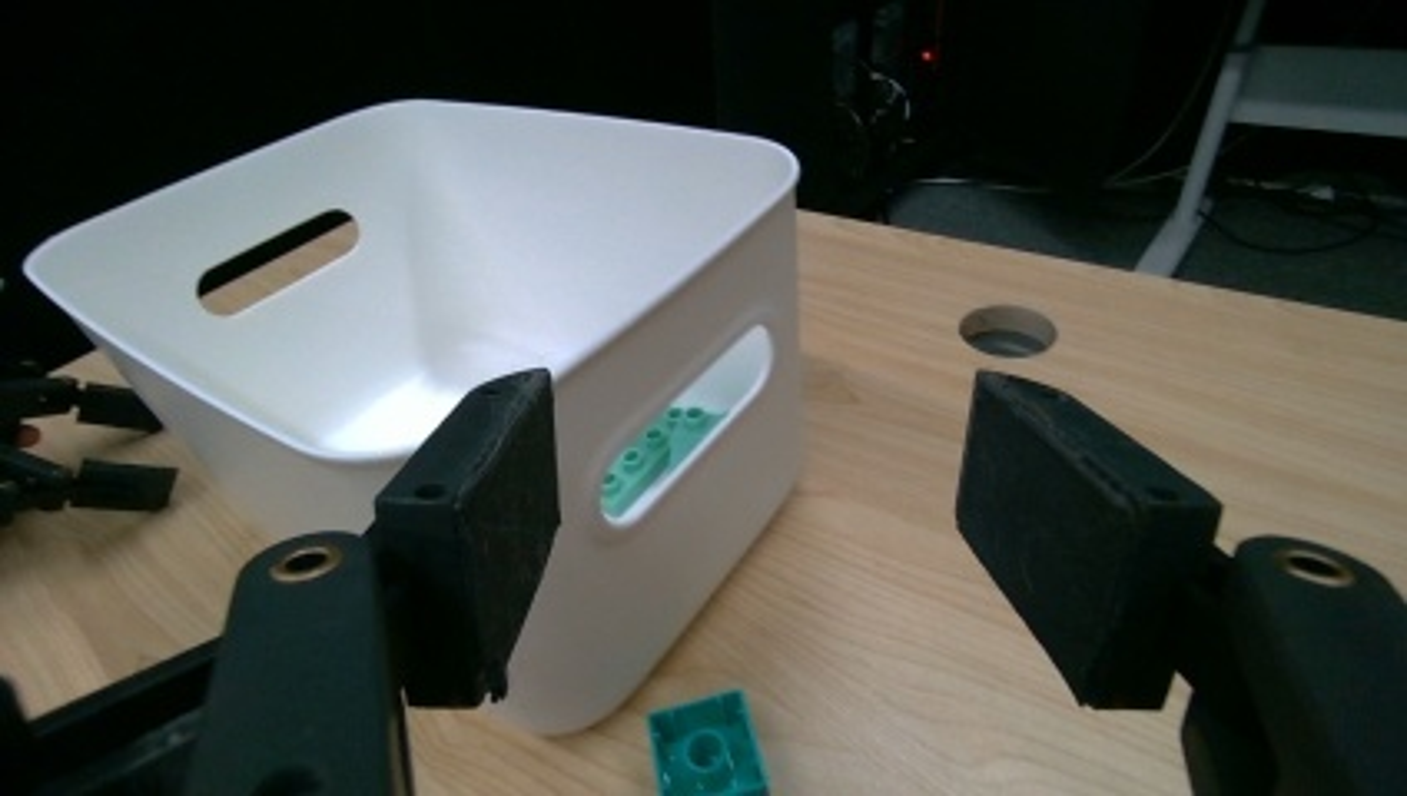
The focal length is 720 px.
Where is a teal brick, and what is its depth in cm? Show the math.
Pixel: (711, 751)
Endpoints: (656, 758), (754, 741)
Size in pixels = sqrt((754 - 656)**2 + (758 - 741)**2) = 99 px
True size ~ 3.1 cm
Distance from the camera = focal length * true size / size in pixels = 720 * 3.1 / 99 = 22.5 cm
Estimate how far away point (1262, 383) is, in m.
0.33
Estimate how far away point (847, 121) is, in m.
1.65
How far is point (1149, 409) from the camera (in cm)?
33.0
